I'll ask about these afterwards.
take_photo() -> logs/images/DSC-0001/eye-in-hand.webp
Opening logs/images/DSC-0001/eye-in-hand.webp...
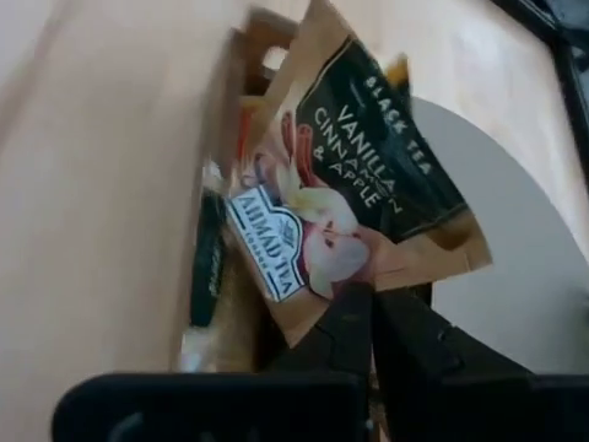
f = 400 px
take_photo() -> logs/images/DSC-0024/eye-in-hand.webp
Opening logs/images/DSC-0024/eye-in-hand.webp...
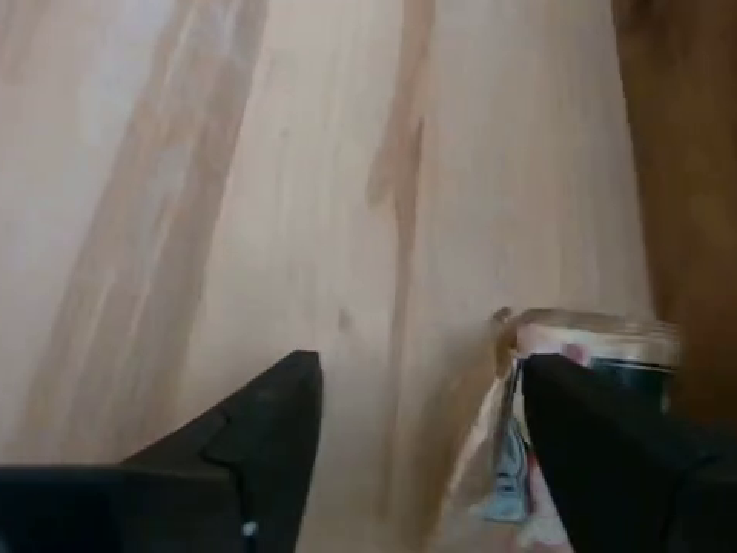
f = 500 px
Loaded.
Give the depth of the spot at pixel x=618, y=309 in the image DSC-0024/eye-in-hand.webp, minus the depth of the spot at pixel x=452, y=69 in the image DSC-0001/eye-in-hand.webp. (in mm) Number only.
-230
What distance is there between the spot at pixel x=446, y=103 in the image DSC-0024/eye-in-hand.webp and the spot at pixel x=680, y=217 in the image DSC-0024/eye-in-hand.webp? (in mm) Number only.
73
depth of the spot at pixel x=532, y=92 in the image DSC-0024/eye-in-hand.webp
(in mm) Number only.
141
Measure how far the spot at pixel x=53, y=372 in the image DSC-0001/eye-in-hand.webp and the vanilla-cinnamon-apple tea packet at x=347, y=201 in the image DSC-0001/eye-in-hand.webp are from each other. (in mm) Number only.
124
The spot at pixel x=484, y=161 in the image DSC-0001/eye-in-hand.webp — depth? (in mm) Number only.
333
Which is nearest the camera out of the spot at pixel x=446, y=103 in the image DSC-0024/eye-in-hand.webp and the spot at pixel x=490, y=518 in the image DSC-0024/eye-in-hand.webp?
spot at pixel x=490, y=518 in the image DSC-0024/eye-in-hand.webp
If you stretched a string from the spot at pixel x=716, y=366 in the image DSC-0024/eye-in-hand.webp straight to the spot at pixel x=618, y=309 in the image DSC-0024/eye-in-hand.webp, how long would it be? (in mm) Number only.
26
